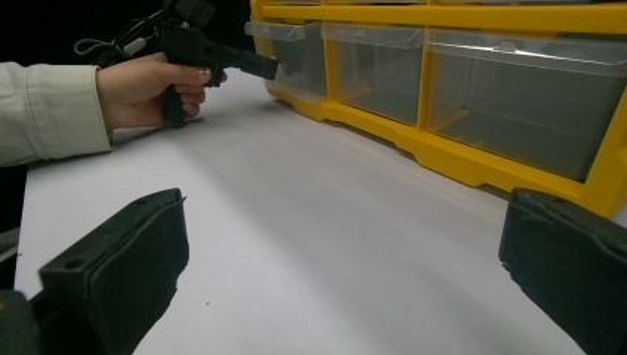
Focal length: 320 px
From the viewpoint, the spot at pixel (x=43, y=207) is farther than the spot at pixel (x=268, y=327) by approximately 11.1 centimeters.
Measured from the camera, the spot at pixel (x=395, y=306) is 16.5 centimeters away.
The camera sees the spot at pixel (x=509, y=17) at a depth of 18.1 centimeters.
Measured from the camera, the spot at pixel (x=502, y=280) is 17.2 centimeters away.
